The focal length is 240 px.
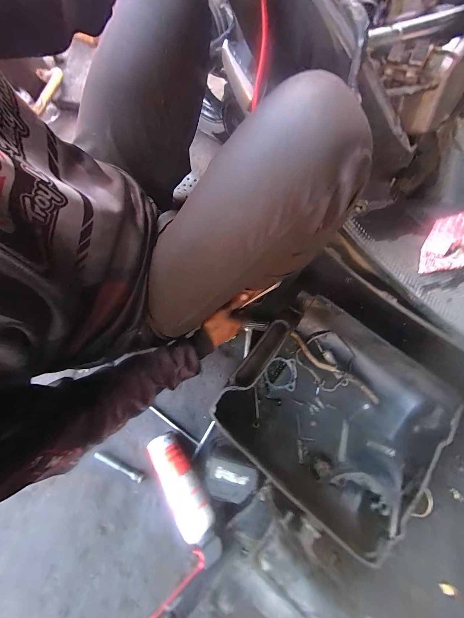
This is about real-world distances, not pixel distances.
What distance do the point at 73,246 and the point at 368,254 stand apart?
1.387 ft

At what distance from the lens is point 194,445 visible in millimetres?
645

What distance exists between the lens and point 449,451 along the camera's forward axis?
590 mm

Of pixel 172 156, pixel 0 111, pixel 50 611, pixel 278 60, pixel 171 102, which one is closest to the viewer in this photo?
pixel 0 111

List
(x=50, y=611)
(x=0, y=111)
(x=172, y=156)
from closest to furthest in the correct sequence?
1. (x=0, y=111)
2. (x=172, y=156)
3. (x=50, y=611)

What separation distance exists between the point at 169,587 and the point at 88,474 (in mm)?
292

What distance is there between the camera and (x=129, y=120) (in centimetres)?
40.8

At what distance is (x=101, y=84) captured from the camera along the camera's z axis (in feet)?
1.199

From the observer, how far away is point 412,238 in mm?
418

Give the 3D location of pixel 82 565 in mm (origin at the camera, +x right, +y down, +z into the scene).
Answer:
(-331, 565, 572)

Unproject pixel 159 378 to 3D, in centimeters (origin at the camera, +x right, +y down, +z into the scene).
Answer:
(-11.6, 10.8, 39.5)

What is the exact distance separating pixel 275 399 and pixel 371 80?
0.612 m

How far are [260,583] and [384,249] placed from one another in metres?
0.605

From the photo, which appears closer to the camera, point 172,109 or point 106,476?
point 172,109

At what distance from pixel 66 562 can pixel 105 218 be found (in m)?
0.762

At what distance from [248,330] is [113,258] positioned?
42.8 cm

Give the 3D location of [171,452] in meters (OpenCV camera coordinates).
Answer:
(-0.136, 0.318, 0.565)

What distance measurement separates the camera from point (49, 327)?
21.6 cm

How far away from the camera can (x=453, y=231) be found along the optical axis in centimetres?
40.4

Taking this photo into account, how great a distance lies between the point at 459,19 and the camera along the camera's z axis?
0.793 feet

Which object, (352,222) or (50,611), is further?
(50,611)

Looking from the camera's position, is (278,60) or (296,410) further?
(296,410)

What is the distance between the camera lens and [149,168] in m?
0.463
